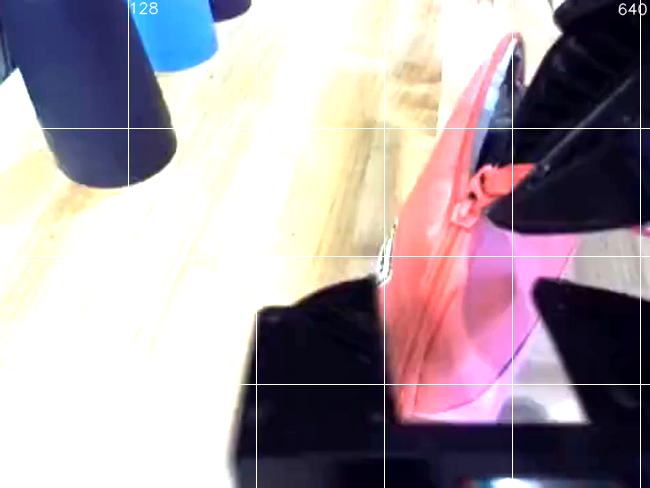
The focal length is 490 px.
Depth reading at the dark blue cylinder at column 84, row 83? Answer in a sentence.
The dark blue cylinder at column 84, row 83 sits about 10.4 inches away.
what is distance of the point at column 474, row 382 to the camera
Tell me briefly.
About 8.3 inches.
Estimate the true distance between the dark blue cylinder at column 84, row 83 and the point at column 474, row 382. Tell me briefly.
Around 9.7 inches, point to point.
